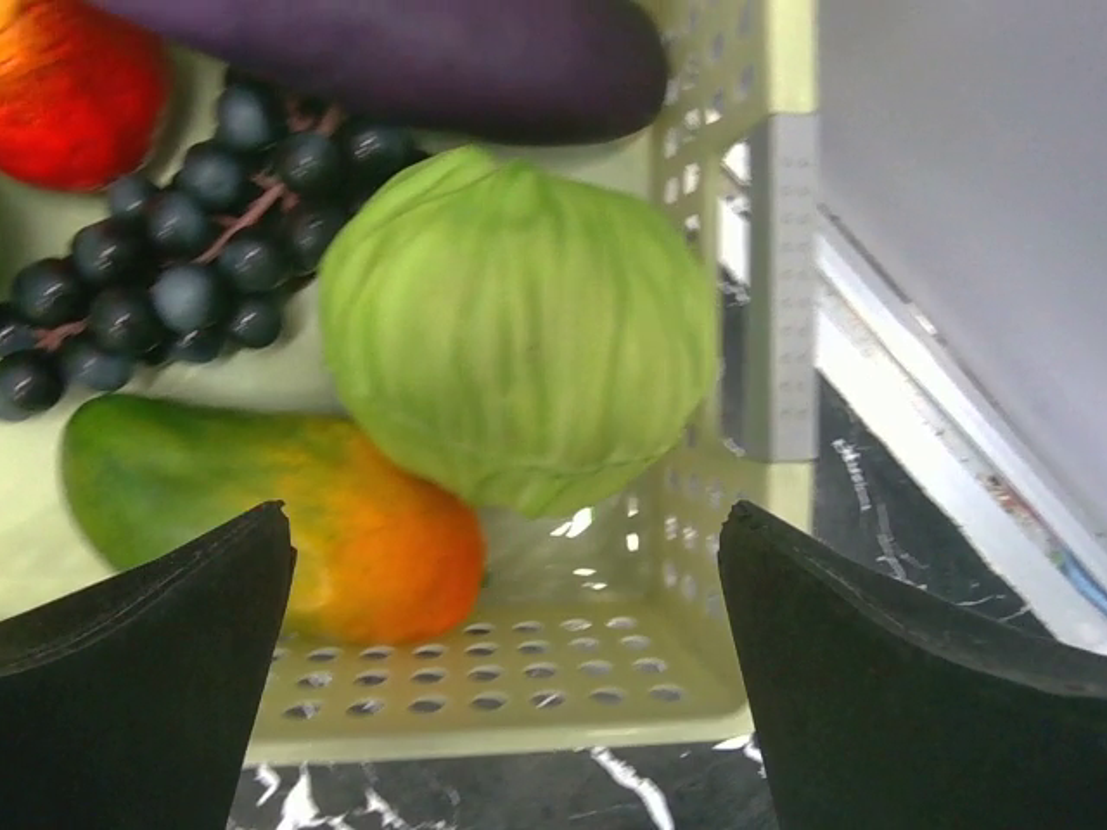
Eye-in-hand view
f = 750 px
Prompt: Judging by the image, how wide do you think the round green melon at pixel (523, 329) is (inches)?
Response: 4

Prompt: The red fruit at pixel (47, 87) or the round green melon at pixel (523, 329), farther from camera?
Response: red fruit

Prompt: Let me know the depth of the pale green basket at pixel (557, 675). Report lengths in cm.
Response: 19

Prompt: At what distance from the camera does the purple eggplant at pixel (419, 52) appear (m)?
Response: 0.17

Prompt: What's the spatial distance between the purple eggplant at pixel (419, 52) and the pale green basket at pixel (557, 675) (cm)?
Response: 15

